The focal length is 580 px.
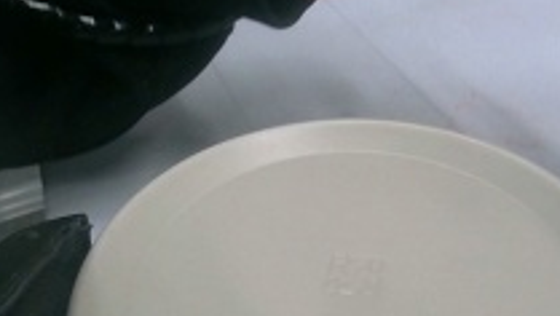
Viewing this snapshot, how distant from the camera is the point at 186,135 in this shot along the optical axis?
0.31m

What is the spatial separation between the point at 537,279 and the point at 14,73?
0.23 m

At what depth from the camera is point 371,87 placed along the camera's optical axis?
1.064 feet

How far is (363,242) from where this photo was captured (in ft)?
0.27

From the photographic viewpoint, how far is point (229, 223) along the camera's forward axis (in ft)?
0.28

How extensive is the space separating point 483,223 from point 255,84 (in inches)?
10.28

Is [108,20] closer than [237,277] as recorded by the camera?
No

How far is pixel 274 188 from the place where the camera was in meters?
0.09

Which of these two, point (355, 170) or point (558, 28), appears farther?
point (558, 28)

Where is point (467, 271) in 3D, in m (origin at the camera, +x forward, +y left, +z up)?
(0.077, -0.025, -0.015)

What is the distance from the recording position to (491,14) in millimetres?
371

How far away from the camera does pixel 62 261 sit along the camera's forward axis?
81mm

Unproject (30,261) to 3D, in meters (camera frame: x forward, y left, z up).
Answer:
(0.076, 0.032, -0.014)

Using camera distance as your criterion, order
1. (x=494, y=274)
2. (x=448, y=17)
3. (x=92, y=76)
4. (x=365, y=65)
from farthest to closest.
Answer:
(x=448, y=17)
(x=365, y=65)
(x=92, y=76)
(x=494, y=274)

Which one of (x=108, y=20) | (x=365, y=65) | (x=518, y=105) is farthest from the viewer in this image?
(x=365, y=65)

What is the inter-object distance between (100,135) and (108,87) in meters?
0.03

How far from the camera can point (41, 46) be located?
0.798 ft

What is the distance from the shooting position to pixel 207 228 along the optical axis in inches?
3.36

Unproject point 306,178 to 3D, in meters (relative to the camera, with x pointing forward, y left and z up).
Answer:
(0.092, -0.004, -0.003)

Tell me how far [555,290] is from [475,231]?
0.01 m

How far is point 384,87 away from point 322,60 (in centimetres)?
4.5

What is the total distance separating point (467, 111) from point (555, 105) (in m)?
0.04

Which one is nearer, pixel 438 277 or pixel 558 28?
pixel 438 277
